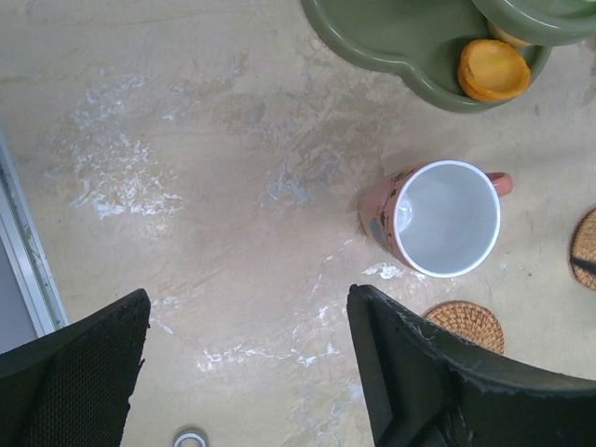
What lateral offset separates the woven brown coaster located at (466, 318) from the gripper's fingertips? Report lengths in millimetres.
right: 196 millimeters
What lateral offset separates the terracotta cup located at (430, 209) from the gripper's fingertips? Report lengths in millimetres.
right: 144 millimeters
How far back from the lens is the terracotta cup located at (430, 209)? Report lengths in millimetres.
352 millimeters
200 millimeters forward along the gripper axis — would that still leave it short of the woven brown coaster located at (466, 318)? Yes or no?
no
